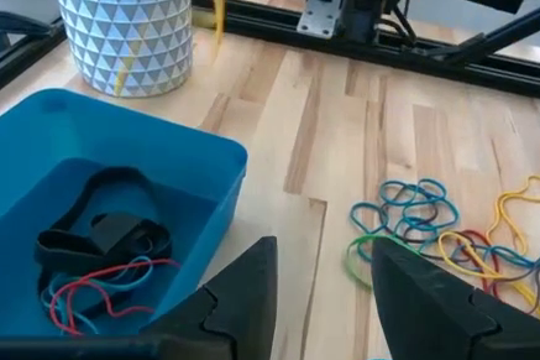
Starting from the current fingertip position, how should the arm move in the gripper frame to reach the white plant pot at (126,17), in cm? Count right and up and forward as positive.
-16.5, 7.5, 30.6
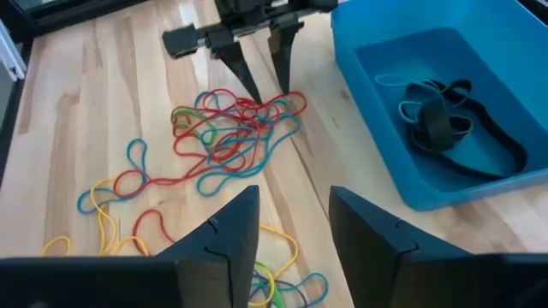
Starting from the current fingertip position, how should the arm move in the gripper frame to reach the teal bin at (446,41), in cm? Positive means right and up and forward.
22.0, 6.5, 30.1
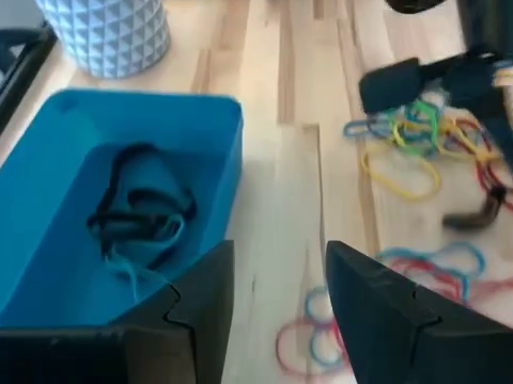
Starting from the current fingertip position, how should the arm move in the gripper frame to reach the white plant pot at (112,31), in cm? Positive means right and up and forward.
-16.0, 9.6, 31.5
